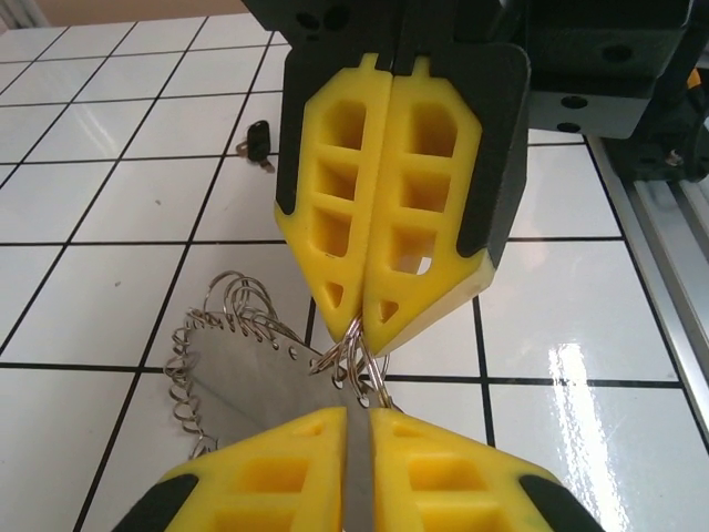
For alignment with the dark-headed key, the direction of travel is left.
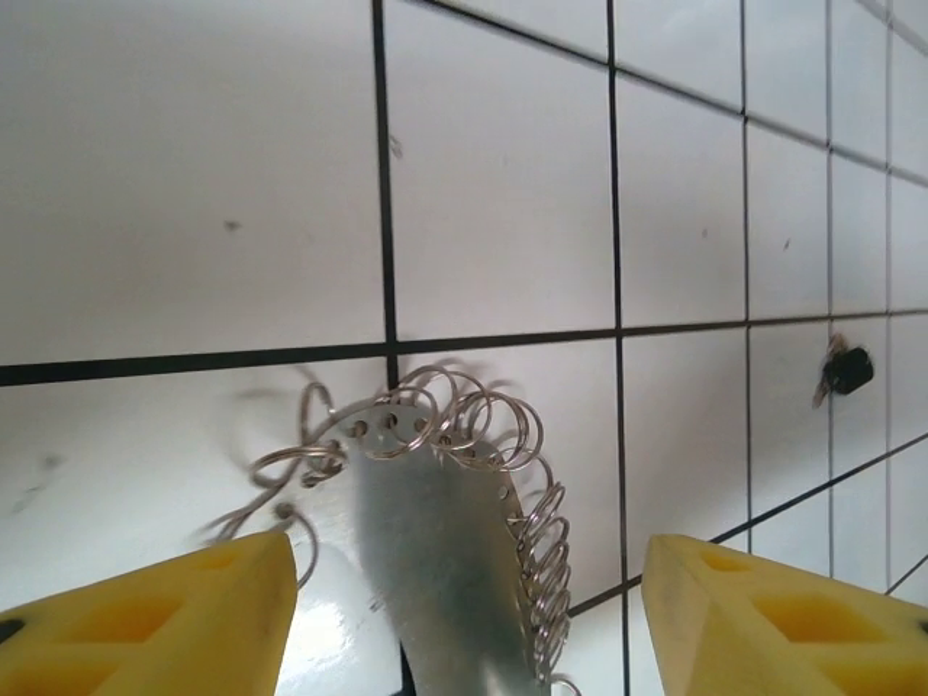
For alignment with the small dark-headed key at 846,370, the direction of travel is right.
